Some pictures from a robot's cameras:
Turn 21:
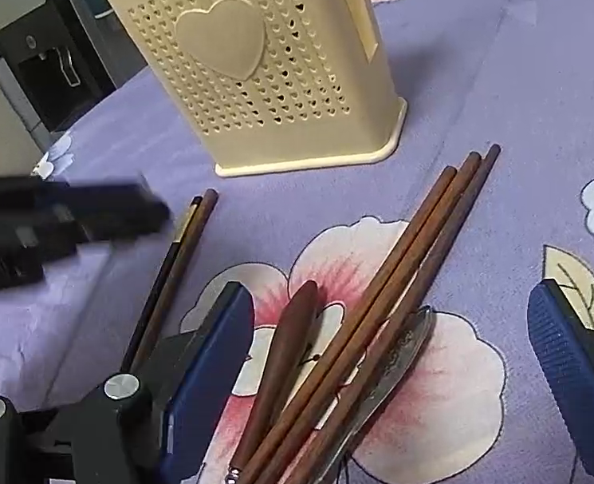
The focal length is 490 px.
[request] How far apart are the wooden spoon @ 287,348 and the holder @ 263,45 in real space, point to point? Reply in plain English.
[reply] Best guess: 15.2 centimeters.
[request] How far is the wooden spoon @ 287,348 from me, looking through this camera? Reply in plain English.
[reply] Close to 21.2 centimeters.
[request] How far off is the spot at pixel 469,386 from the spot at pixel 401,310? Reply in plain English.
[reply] About 4.4 centimeters, straight-line.
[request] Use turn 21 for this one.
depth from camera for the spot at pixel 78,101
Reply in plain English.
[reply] I'd say 107.6 centimeters.
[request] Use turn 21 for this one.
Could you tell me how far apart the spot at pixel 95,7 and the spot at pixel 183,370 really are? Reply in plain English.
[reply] Roughly 101.0 centimeters in a straight line.
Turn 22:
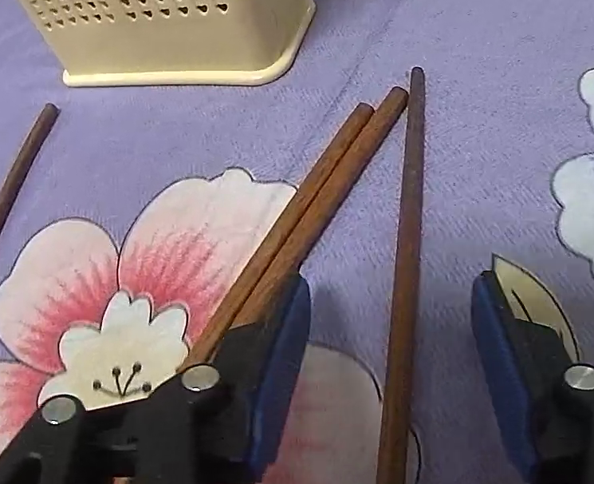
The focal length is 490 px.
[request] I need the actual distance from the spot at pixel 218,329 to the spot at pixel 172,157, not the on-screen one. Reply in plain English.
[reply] About 7.6 centimeters, straight-line.
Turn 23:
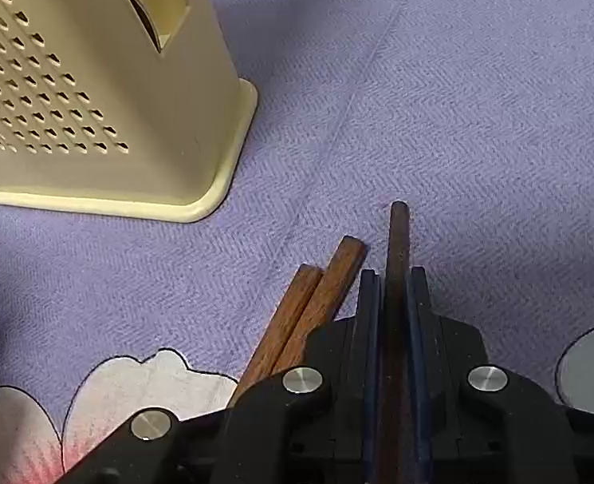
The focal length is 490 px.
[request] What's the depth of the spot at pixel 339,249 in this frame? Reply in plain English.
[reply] About 14.0 centimeters from the camera.
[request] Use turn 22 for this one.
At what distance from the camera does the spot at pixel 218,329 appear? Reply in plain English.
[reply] I'd say 14.2 centimeters.
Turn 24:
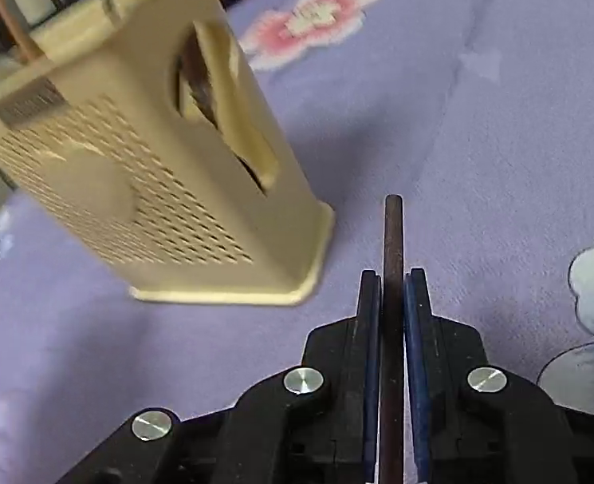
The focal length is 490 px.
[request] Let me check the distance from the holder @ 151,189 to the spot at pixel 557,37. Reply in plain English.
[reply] ~26.0 centimeters
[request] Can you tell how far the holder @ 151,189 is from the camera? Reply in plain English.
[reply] 19.2 centimeters, roughly.
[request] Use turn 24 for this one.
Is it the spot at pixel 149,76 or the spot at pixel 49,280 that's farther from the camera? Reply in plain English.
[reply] I'd go with the spot at pixel 49,280.
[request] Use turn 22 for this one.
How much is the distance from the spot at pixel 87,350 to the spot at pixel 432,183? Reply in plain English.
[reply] It comes to 12.8 centimeters.
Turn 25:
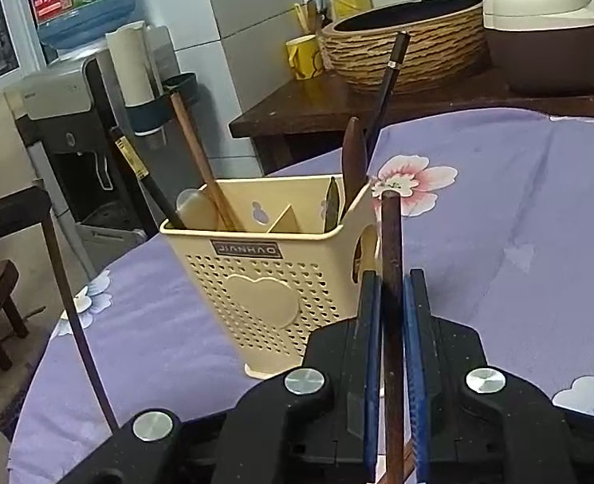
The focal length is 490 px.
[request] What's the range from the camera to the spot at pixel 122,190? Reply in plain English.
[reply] About 110.9 centimeters from the camera.
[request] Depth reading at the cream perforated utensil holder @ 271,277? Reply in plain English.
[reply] About 31.7 centimeters from the camera.
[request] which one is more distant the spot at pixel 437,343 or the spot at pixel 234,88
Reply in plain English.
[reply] I'd go with the spot at pixel 234,88.
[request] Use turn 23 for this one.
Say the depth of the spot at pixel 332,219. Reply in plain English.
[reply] Maybe 14.8 centimeters.
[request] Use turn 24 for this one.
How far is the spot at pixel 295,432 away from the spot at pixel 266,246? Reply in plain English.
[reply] Approximately 14.3 centimeters.
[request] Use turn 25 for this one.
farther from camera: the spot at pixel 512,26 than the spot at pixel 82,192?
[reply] No
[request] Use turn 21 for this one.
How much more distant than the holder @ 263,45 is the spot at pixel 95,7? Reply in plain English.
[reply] The spot at pixel 95,7 is 63.5 centimeters farther back.
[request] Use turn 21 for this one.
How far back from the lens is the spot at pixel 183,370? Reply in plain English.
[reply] 9.2 centimeters from the camera.
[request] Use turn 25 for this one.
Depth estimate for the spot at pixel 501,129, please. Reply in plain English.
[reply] About 62.7 centimeters from the camera.
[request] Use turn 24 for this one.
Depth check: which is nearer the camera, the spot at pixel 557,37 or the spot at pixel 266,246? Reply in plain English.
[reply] That would be the spot at pixel 266,246.
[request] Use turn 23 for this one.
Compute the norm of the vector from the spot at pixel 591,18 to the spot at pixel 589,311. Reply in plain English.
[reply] Best guess: 12.4 centimeters.
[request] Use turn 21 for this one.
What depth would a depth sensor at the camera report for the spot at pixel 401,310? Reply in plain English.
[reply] 20.1 centimeters, roughly.
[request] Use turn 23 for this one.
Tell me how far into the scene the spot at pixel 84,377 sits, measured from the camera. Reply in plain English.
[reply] Its depth is about 14.8 centimeters.
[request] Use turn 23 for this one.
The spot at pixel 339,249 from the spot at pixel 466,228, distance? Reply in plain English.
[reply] It's about 3.7 centimeters.
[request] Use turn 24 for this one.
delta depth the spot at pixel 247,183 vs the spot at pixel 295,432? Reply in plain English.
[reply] Close to 12.4 centimeters.
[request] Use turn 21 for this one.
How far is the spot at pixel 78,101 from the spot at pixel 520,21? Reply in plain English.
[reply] Estimated: 104.8 centimeters.
